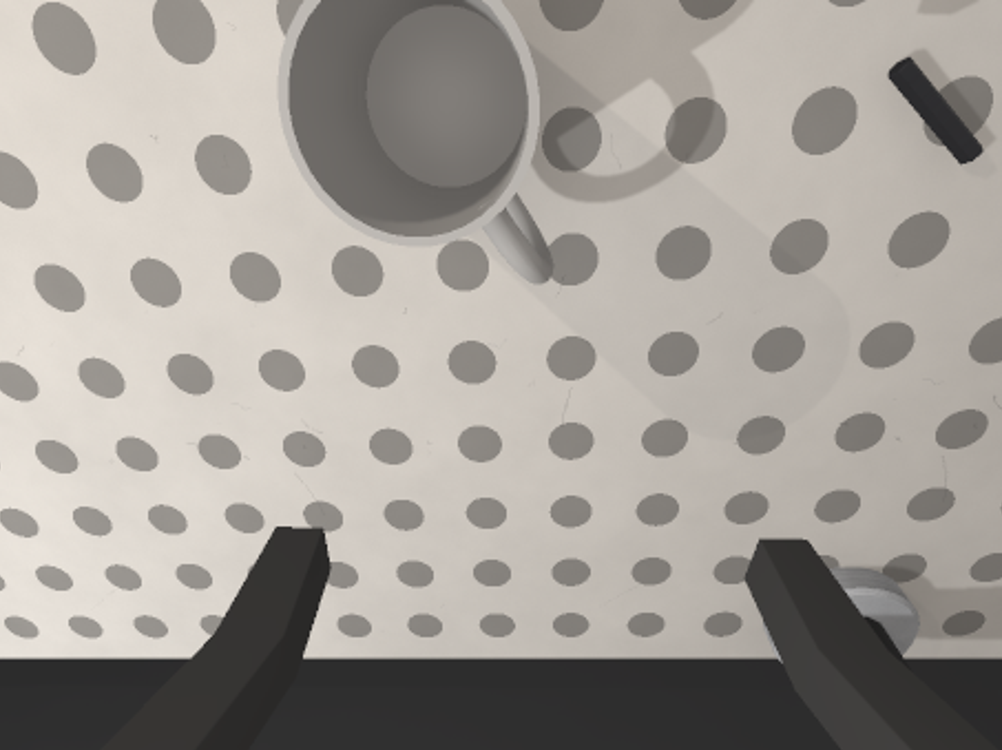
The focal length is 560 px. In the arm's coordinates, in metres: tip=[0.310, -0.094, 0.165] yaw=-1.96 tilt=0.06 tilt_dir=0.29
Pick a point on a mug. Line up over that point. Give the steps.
Mug: pixel (416, 120)
Where the gripper would land: (529, 275)
Error right in the picture ≈ -0.051 m
Error up in the picture ≈ 0.068 m
Picture right, in the arm's axes = (cos(yaw), sin(yaw)) = (cos(-1.96), sin(-1.96)) = (-0.379, -0.925)
Picture up, in the arm's axes = (-sin(yaw), cos(yaw)) = (0.925, -0.379)
Move = error right * picture right + error up * picture up = -0.051 * (-0.379, -0.925) + 0.068 * (0.925, -0.379) = (0.082, 0.021) m
Goal = tip + move = (0.310, -0.094) + (0.082, 0.021) = (0.392, -0.073) m
Distance to move = sqrt(0.082^2 + 0.021^2) = 0.085 m
Lined up before moving (within 0.02 m)? 0.085 >= 0.02, so no
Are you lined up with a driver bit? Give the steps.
Driver bit: pixel (934, 111)
Where the gripper would land: (529, 275)
Error right in the picture ≈ 0.158 m
Error up in the picture ≈ 0.075 m
Picture right, in the arm's axes = (cos(yaw), sin(yaw)) = (cos(-1.96), sin(-1.96)) = (-0.379, -0.925)
Picture up, in the arm's axes = (-sin(yaw), cos(yaw)) = (0.925, -0.379)
Move = error right * picture right + error up * picture up = 0.158 * (-0.379, -0.925) + 0.075 * (0.925, -0.379) = (0.009, -0.175) m
Goal = tip + move = (0.310, -0.094) + (0.009, -0.175) = (0.319, -0.269) m
Distance to move = sqrt(0.009^2 + (-0.175)^2) = 0.175 m
Lined up (within 0.02 m)? 0.175 >= 0.02, so no
